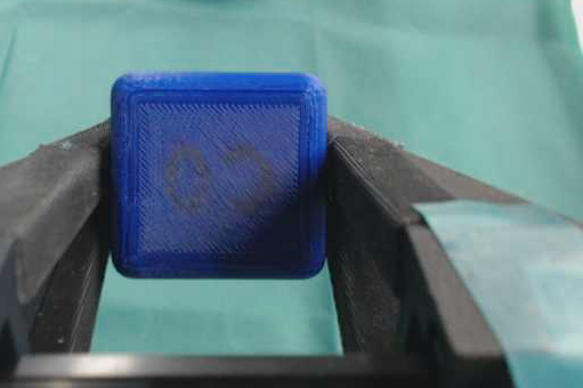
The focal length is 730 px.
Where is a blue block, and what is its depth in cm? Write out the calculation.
Position in the image: (219, 153)
Edges: (113, 175), (318, 175)
Span in the image = 318 − 113 = 205 px
Real span ≈ 3.7 cm
Depth = focal length × real span ÷ span in the image = 730 × 3.7 ÷ 205 = 13.2 cm
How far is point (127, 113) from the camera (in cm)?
13.0
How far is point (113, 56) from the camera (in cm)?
55.5
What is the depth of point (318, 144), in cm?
13.1
